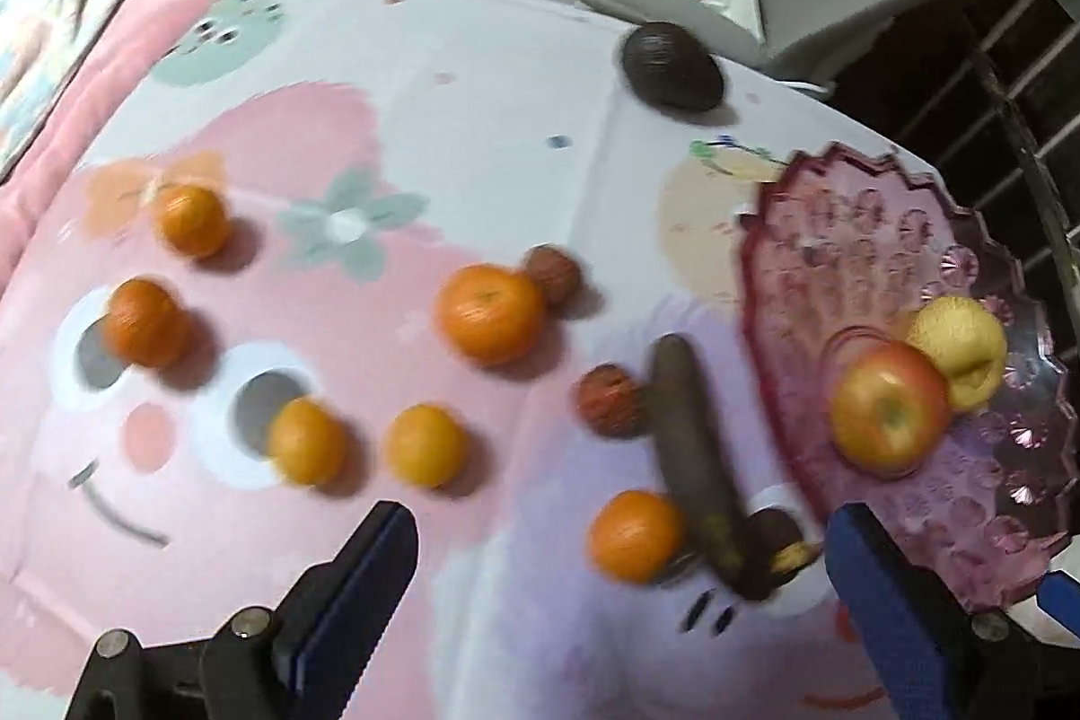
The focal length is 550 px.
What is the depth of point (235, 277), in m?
0.229
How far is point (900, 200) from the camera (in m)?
0.315
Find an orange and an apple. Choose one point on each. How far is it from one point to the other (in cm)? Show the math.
Orange: at (635, 535), depth ≈ 20.5 cm
Apple: at (889, 414), depth ≈ 24.5 cm
Difference in the image plane ≈ 13.2 cm
Depth difference = 24.5 - 20.5 = 4.0 cm
Straight-line distance = √(difference in the image plane² + depth difference²) = √(13.2² + 4.0²) = 13.8 cm
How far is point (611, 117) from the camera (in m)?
0.340
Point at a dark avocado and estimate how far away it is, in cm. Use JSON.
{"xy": [670, 69], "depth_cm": 32.3}
